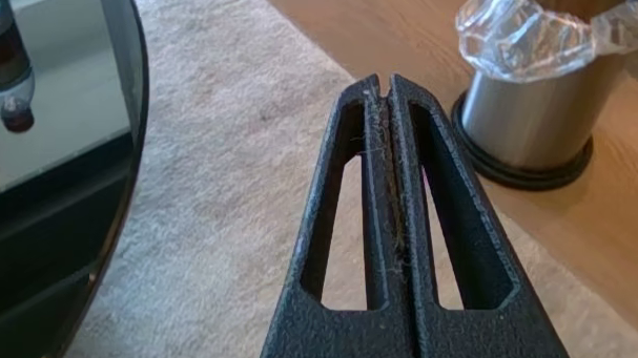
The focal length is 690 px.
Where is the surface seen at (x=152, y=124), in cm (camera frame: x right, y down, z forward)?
(-26.3, -8.7, 108.1)

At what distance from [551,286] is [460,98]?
35.7 centimetres

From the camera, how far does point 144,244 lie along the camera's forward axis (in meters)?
0.942

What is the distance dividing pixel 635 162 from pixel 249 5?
2.412 feet

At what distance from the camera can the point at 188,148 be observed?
105.4 cm

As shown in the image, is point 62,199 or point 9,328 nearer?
point 9,328

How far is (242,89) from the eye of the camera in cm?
114.2

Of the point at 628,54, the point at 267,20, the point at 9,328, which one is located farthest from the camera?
the point at 267,20

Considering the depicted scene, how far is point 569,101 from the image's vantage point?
913 millimetres

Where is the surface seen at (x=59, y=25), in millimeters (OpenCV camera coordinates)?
(-212, -125, 551)

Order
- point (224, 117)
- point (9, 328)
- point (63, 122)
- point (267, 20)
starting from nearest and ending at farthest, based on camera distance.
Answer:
point (9, 328) → point (63, 122) → point (224, 117) → point (267, 20)

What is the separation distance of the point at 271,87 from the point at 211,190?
23.6 centimetres

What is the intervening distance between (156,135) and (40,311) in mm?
696

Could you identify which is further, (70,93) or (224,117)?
(224,117)

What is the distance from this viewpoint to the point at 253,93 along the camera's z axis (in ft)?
3.729

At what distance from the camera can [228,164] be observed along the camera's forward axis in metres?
1.040

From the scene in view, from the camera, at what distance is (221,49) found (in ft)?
3.959

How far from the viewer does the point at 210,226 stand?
966 millimetres

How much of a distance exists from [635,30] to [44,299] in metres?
0.728

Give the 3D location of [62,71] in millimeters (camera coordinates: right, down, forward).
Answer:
(-196, -82, 518)

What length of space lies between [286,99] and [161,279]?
379mm

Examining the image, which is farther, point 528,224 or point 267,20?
point 267,20

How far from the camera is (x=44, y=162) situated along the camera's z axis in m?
0.462
